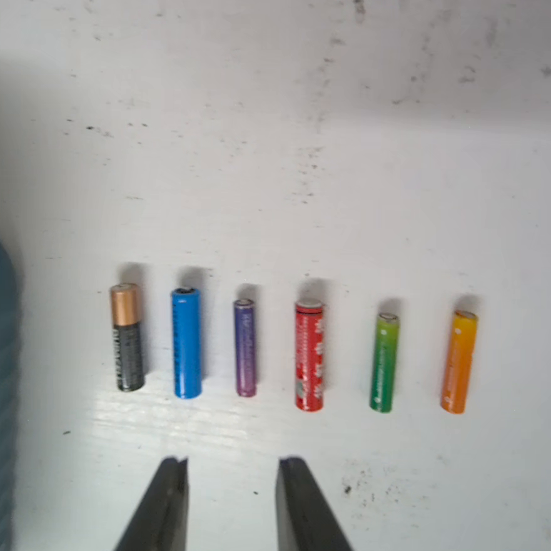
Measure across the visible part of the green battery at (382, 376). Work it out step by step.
Real size ≈ 4.4 cm
Edge pixels: (379, 411), (388, 313)
Size in the image = √((388 − 379)² + (411 − 313)²) = 98 px
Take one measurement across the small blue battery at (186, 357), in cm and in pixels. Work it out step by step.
Real size ≈ 5.0 cm
Edge pixels: (185, 287), (188, 397)
Size in the image = √((188 − 185)² + (397 − 287)²) = 110 px
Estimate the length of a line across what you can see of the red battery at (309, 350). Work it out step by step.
Real size ≈ 4.9 cm
Edge pixels: (309, 299), (309, 411)
Size in the image = 411 − 299 = 112 px
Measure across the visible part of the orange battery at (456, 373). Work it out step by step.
Real size ≈ 4.4 cm
Edge pixels: (451, 412), (466, 311)
Size in the image = √((466 − 451)² + (412 − 311)²) = 102 px
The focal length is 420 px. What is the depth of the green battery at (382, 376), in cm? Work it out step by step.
Depth = focal length × real size / size in the image = 420 × 4.4 / 98 = 18.9 cm
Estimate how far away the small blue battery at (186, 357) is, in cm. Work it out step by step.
Depth = focal length × real size / size in the image = 420 × 5.0 / 110 = 19.1 cm
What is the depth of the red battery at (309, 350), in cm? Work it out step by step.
Depth = focal length × real size / size in the image = 420 × 4.9 / 112 = 18.4 cm
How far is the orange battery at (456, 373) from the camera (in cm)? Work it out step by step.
Depth = focal length × real size / size in the image = 420 × 4.4 / 102 = 18.1 cm
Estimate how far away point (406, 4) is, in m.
0.173
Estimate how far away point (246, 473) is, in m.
0.217
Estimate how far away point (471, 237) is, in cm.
18.5
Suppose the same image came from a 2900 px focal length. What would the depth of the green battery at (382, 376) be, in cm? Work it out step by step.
Depth = focal length × real size / size in the image = 2900 × 4.4 / 98 = 130.2 cm
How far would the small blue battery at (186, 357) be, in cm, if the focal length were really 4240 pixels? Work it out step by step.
Depth = focal length × real size / size in the image = 4240 × 5.0 / 110 = 192.7 cm
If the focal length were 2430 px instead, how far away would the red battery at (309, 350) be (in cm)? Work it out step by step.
Depth = focal length × real size / size in the image = 2430 × 4.9 / 112 = 106.3 cm
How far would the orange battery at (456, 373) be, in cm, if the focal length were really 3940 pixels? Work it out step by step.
Depth = focal length × real size / size in the image = 3940 × 4.4 / 102 = 170.0 cm
